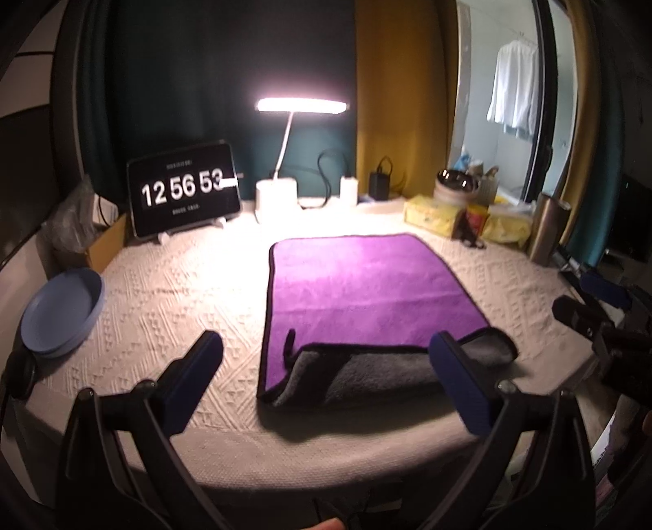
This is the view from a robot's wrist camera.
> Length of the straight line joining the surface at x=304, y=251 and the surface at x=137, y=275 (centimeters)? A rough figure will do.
30 centimeters
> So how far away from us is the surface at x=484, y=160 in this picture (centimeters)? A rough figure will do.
204 centimeters
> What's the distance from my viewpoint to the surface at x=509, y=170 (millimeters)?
1827 millimeters
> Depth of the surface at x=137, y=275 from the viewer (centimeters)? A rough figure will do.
34 centimeters
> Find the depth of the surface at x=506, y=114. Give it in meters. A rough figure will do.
1.25 meters
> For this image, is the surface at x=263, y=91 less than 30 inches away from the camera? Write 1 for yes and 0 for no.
1
